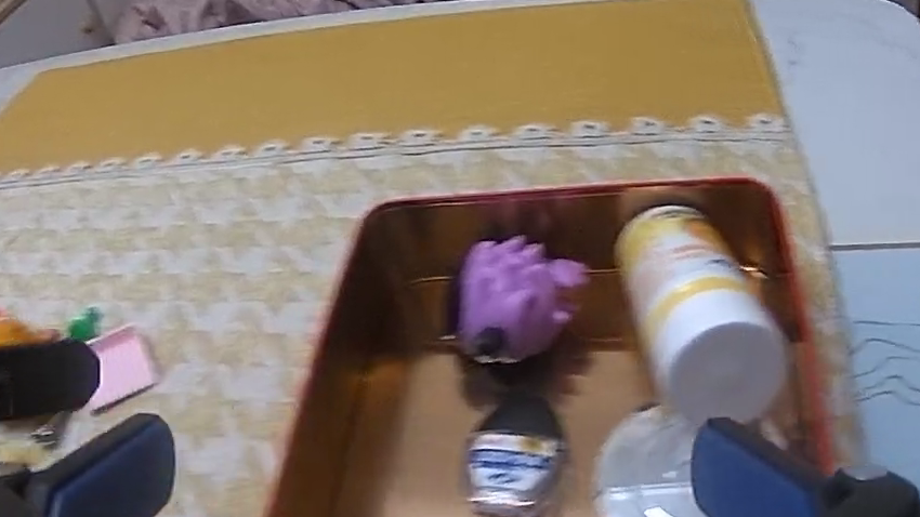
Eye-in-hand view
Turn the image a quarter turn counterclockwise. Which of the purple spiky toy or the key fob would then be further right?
The key fob
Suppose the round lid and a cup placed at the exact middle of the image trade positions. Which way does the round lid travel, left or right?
Left
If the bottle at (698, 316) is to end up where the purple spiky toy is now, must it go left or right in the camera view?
Left
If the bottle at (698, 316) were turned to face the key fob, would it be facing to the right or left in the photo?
Left
